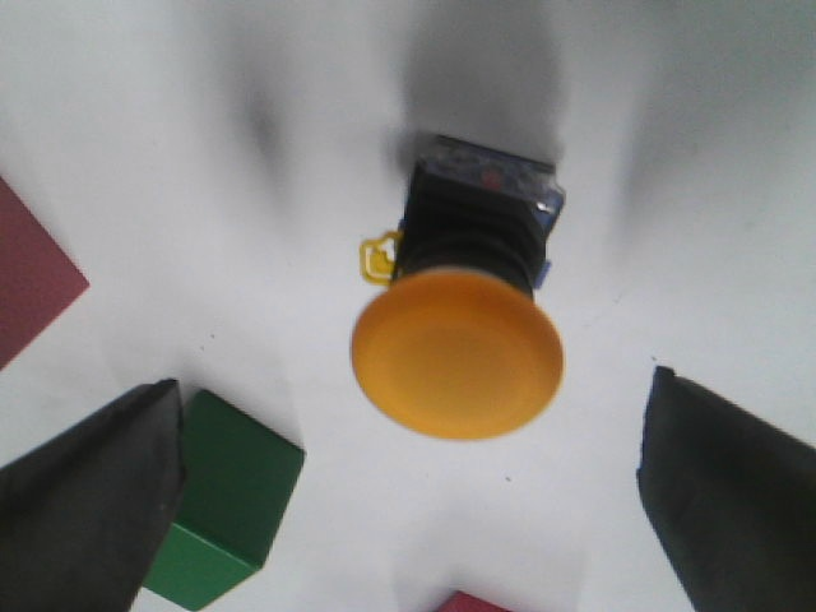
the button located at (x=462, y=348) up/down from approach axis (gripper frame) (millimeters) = up by 29
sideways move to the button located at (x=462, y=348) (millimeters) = right by 8
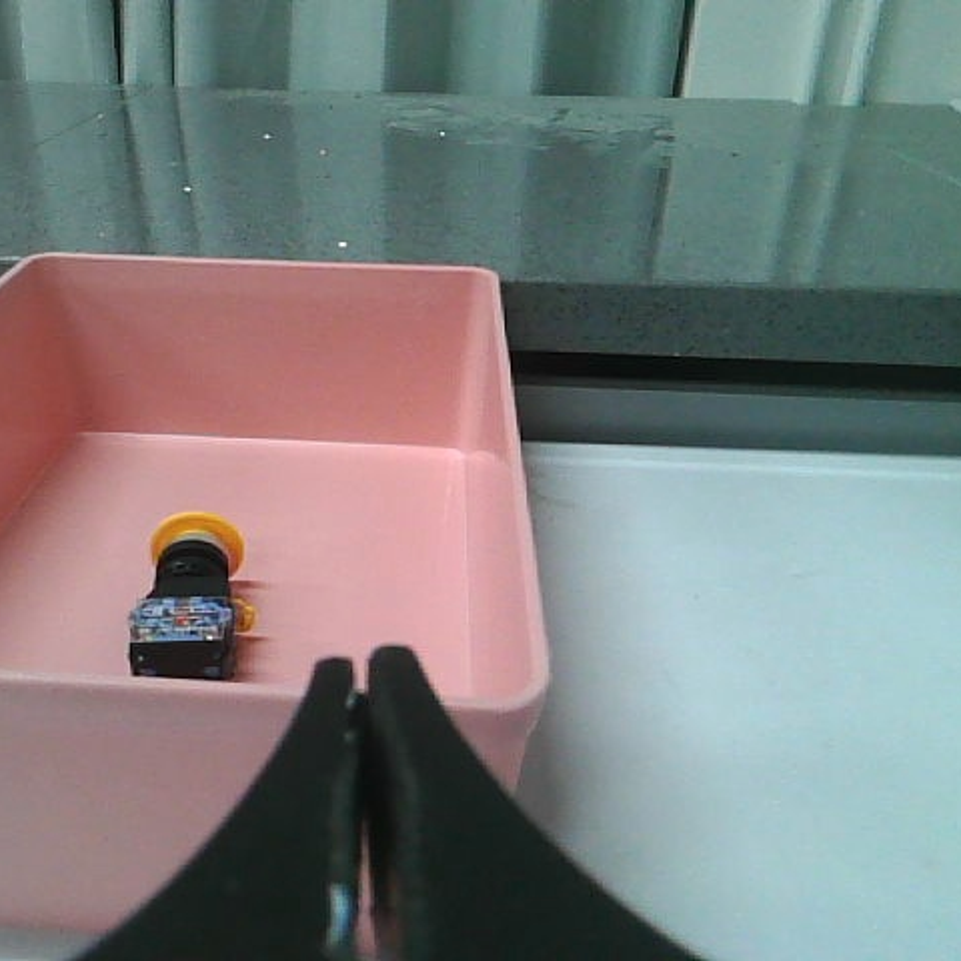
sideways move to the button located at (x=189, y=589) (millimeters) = left by 66
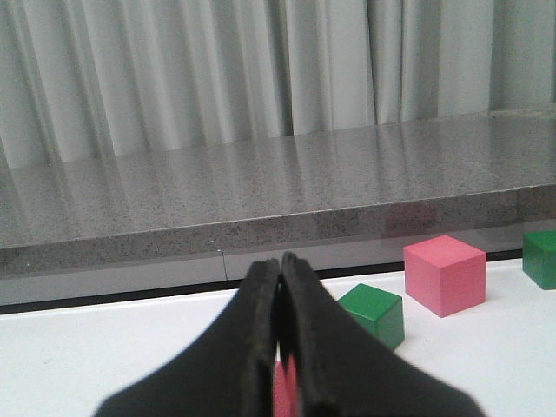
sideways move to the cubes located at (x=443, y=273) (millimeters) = right by 174
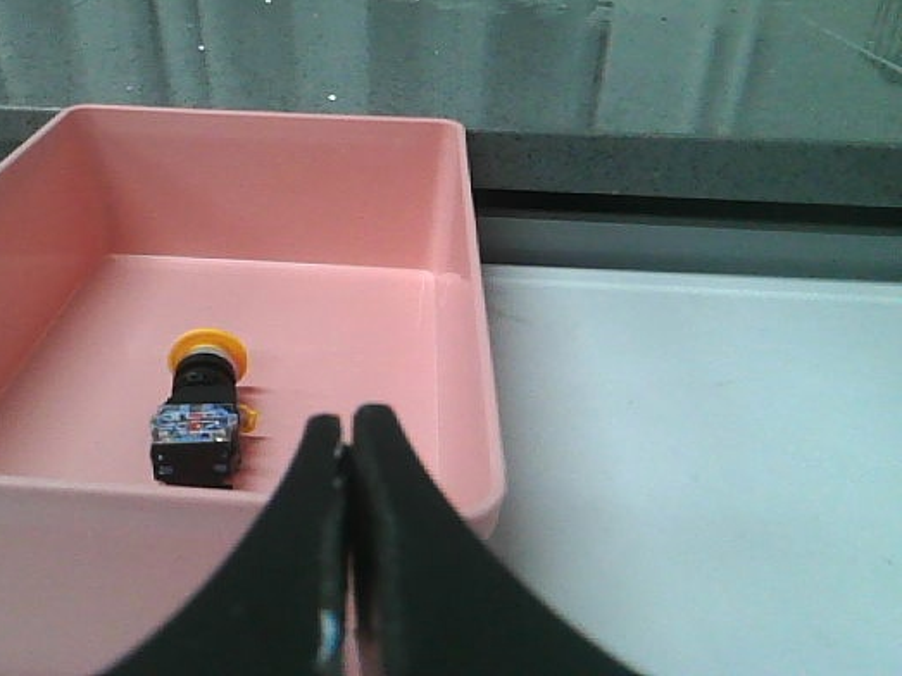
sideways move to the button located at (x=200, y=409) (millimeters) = left by 66
